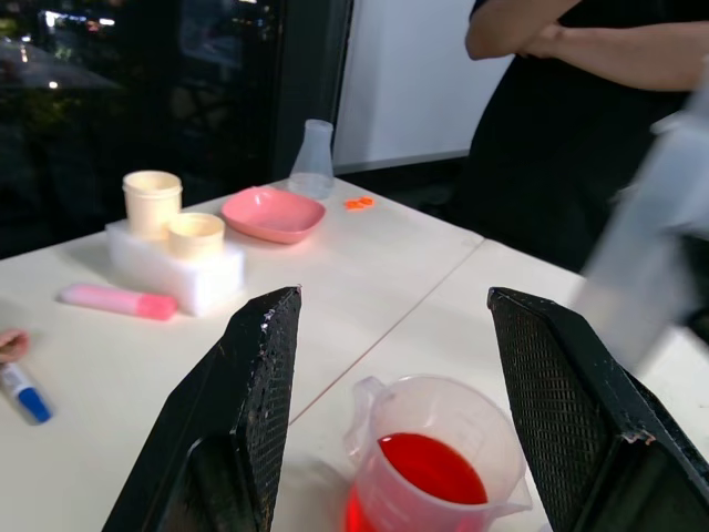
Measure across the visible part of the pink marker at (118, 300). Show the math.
True size: about 11.7 cm
Edges: (61, 292), (177, 310)
Apparent size = sqrt((177 - 61)^2 + (310 - 292)^2) = 117 px
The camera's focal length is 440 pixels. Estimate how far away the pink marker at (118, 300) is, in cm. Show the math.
Distance = focal length * true size / apparent size = 440 * 11.7 / 117 = 44.0 cm
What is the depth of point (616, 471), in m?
0.060
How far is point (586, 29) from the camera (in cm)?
67.9
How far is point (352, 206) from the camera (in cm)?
80.1
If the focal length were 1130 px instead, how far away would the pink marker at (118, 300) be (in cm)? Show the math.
Distance = focal length * true size / apparent size = 1130 * 11.7 / 117 = 113.0 cm
